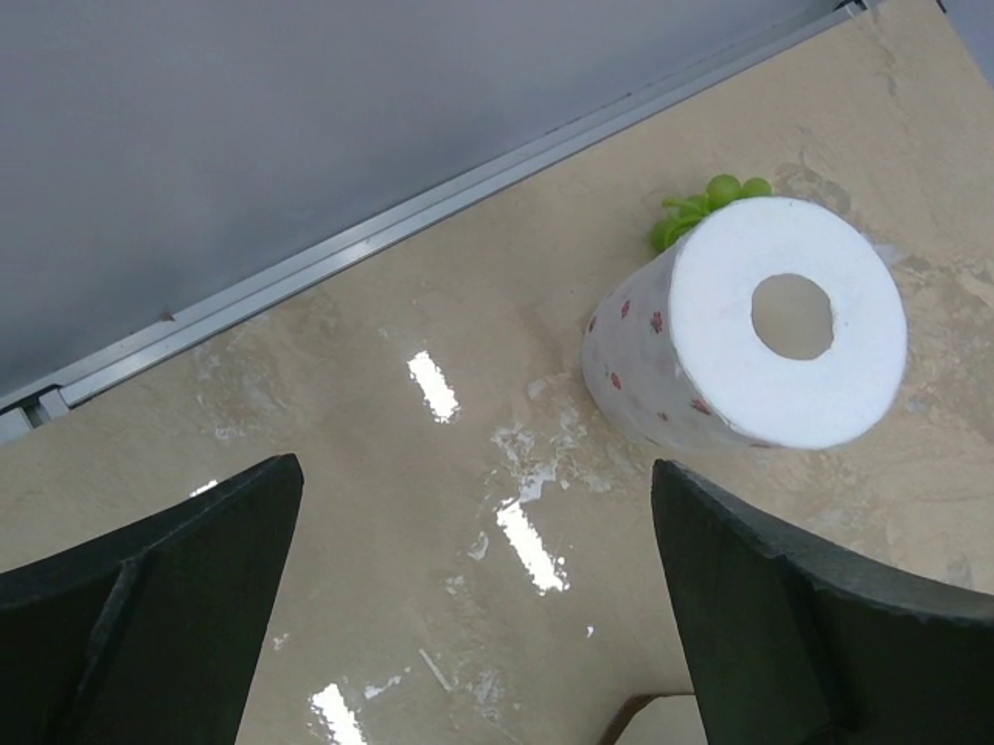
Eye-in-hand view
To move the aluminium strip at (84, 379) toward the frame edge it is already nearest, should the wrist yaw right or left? Right.
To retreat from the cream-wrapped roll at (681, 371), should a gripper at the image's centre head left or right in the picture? Left.
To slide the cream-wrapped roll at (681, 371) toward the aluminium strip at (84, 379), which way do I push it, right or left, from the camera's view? Left.
